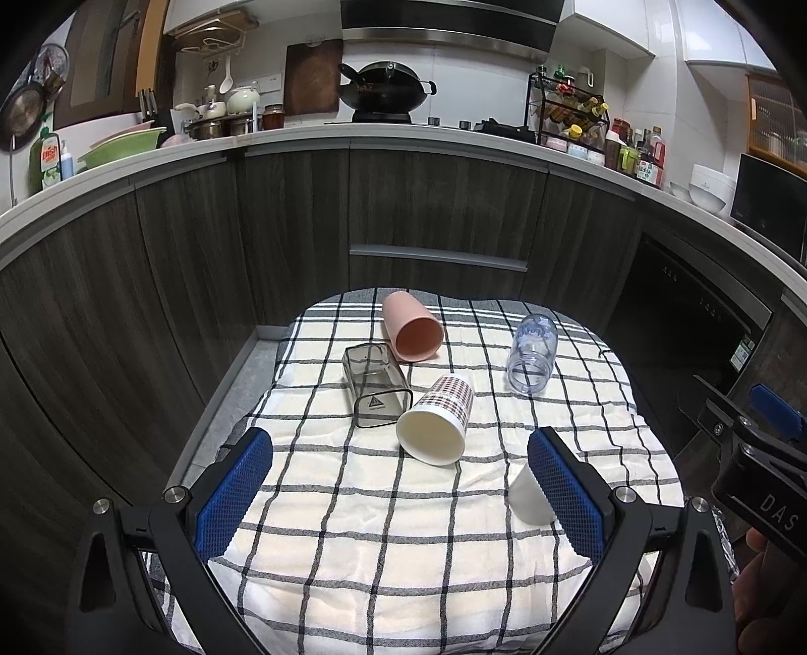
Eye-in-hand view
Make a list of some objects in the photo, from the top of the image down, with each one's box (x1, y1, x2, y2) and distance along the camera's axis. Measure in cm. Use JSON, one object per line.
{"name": "black wok", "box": [339, 82, 437, 114], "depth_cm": 80.6}
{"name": "pink cup", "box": [382, 291, 444, 362], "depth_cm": 46.8}
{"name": "transparent gray plastic cup", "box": [507, 313, 557, 396], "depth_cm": 38.8}
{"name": "transparent gray plastic cup", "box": [342, 342, 413, 428], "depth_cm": 32.2}
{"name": "white paper cup", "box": [396, 373, 475, 466], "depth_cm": 30.0}
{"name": "white paper cup", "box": [508, 464, 556, 526], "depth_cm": 25.5}

